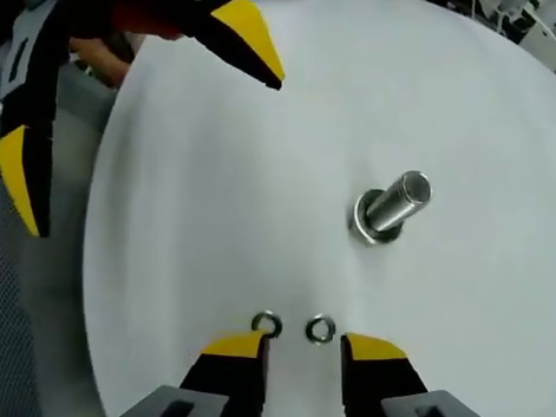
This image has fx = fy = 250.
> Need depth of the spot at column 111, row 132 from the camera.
8 in or so.
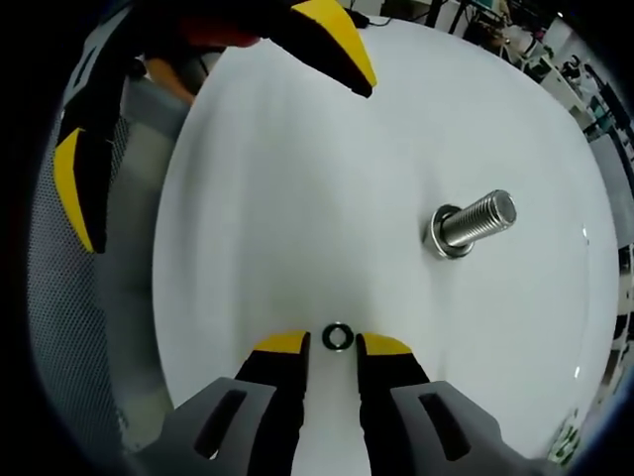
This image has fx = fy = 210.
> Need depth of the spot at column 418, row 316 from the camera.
5 in or so.
